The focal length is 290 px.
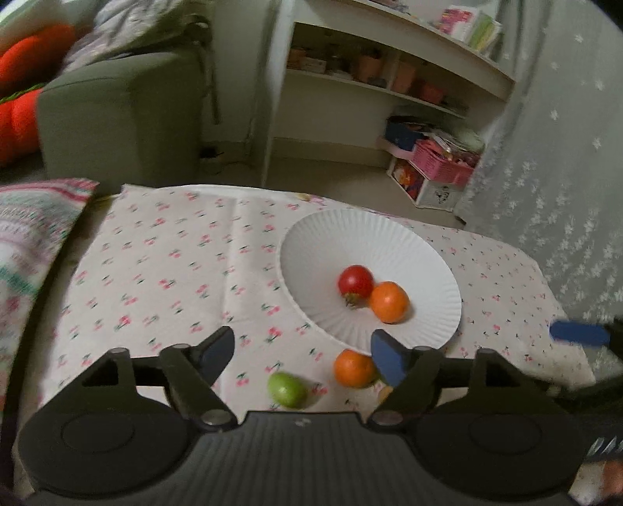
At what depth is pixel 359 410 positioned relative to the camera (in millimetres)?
231

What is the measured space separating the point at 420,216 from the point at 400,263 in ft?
3.095

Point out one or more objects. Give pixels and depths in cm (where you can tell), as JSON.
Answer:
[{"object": "white ribbed plate", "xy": [312, 249], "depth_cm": 32.4}, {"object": "green fruit", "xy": [286, 389], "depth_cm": 21.3}, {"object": "red tomato", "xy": [355, 281], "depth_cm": 29.1}, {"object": "yellowish fruit", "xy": [383, 392]}, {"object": "loose orange", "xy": [354, 368], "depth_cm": 23.1}]

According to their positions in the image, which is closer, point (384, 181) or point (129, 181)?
point (129, 181)

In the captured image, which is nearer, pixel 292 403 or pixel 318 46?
pixel 292 403

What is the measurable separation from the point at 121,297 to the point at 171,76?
40.0cm

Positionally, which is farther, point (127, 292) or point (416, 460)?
point (127, 292)

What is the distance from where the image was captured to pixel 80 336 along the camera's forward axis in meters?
0.216

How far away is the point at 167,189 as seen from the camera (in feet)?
1.282

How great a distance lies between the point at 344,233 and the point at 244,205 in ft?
0.485

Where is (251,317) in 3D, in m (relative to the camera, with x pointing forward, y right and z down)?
(0.280, -0.050, 0.051)

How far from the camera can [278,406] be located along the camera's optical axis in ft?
0.728

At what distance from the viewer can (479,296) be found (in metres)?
0.371

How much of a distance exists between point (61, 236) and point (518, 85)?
1.345m

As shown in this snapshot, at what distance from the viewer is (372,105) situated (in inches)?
47.34

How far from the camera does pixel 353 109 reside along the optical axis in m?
1.207

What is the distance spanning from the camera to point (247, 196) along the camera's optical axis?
419 mm

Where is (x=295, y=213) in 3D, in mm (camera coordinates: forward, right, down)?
(411, -10, -75)
